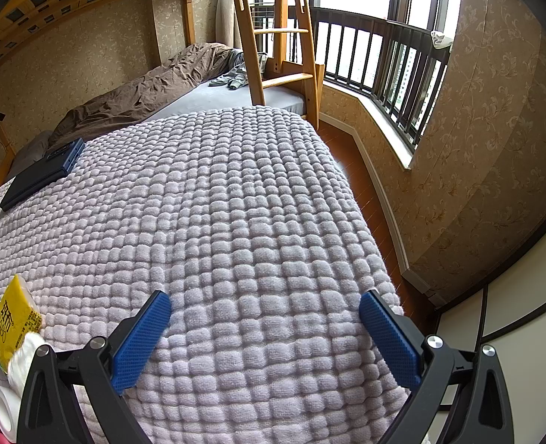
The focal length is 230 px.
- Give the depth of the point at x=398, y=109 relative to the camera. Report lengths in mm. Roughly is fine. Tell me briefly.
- Roughly 1246 mm from the viewpoint.
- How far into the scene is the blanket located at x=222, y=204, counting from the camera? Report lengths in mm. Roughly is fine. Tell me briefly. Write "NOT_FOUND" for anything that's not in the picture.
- Roughly 152 mm.
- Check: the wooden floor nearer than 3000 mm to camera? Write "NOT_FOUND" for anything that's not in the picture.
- Yep
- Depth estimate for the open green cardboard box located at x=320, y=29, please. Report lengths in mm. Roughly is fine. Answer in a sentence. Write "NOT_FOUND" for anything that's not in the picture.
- NOT_FOUND
